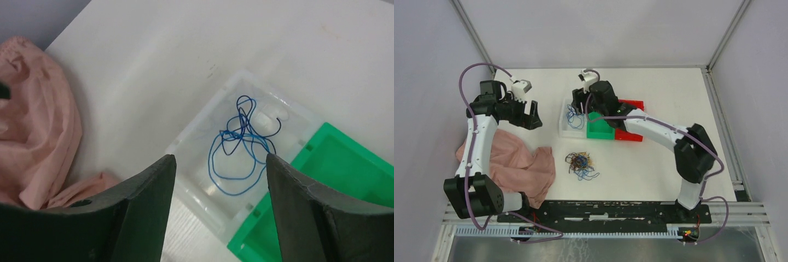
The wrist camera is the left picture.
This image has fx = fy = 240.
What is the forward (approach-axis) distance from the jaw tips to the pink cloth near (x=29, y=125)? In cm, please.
~18.0 centimetres
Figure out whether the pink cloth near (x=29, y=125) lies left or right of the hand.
left
